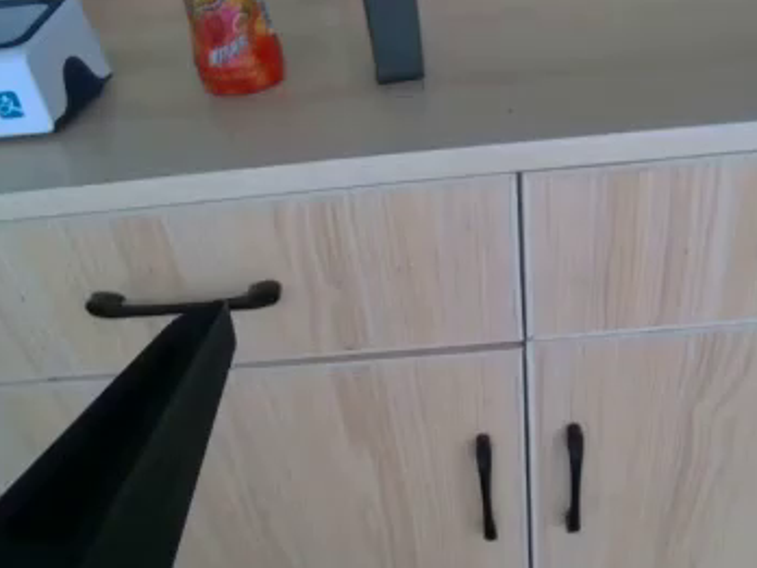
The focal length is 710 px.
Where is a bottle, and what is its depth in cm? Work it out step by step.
Pixel: (236, 42)
Endpoints: (192, 30), (267, 14)
Span in pixels = √((267 − 192)² + (30 − 14)²) = 77 px
Physical span ≈ 5.2 cm
Distance = focal length × physical span ÷ span in pixels = 710 × 5.2 ÷ 77 = 47.9 cm
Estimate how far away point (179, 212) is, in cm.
41.7
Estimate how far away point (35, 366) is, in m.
0.502
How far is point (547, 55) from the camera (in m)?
0.521
